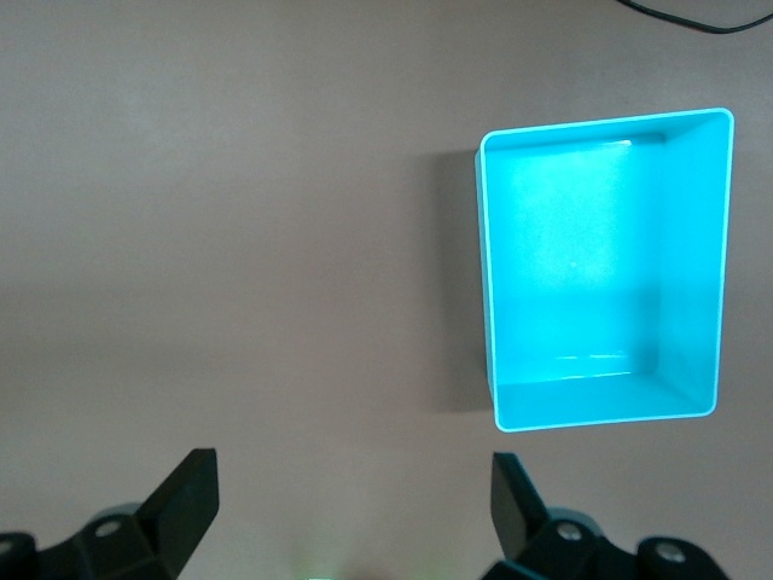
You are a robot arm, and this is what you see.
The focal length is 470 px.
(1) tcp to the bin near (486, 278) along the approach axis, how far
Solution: 367 mm
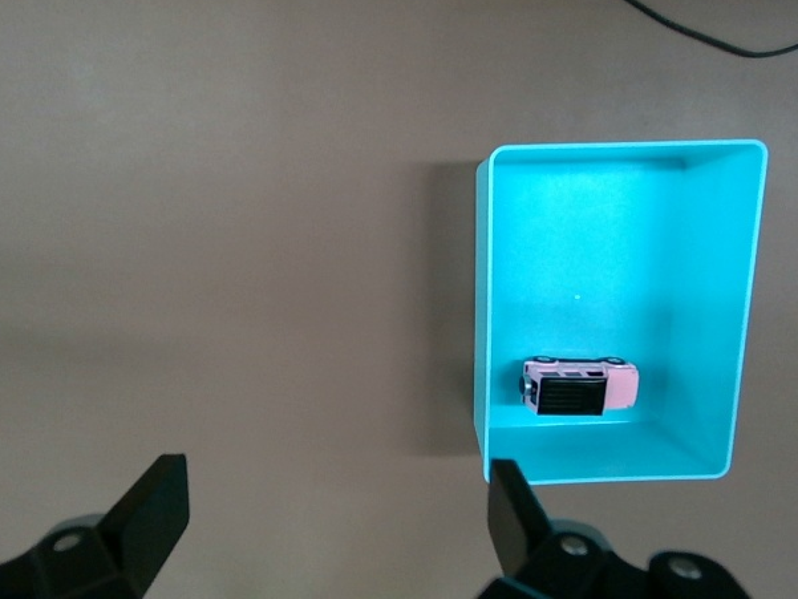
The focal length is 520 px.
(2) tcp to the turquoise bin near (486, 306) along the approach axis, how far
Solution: 307 mm
